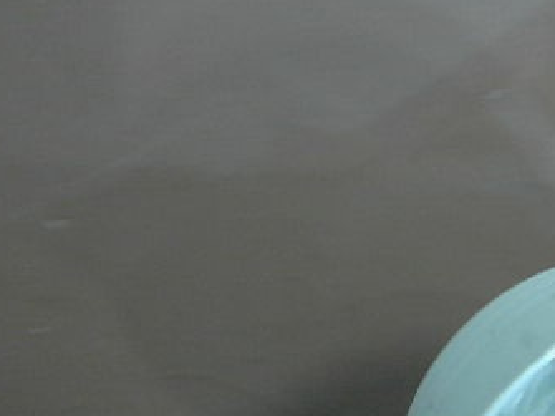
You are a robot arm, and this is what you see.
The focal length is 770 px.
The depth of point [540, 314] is 157 mm.
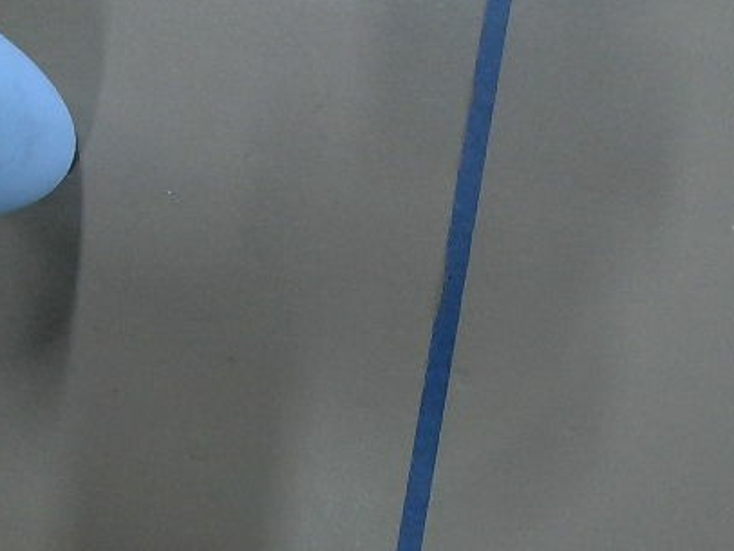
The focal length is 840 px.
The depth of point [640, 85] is 341 mm.
